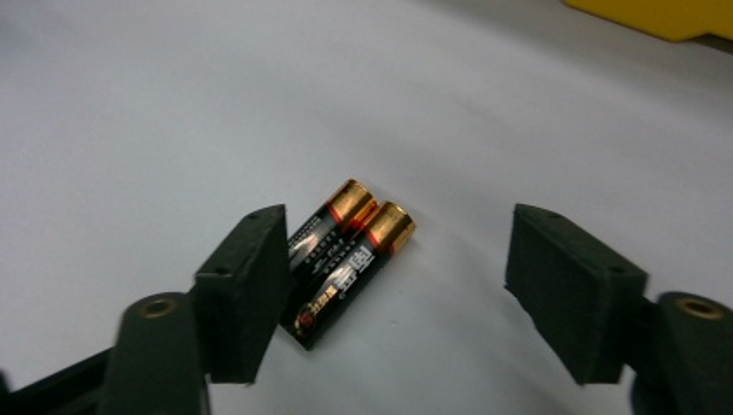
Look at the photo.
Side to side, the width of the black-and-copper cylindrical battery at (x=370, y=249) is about 1 cm.
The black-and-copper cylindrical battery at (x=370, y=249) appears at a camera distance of 11 cm.
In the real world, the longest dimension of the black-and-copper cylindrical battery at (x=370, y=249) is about 5 cm.
